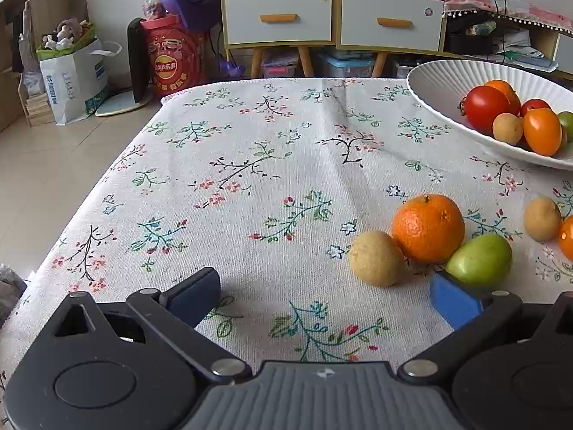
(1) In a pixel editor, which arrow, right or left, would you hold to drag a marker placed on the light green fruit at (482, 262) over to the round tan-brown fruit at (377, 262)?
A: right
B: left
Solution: B
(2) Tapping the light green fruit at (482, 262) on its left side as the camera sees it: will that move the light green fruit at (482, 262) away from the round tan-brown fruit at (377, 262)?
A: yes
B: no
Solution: A
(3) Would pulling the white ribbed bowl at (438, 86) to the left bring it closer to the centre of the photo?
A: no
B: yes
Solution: B
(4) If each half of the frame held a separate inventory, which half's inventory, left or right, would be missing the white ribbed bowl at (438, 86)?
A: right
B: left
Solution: B
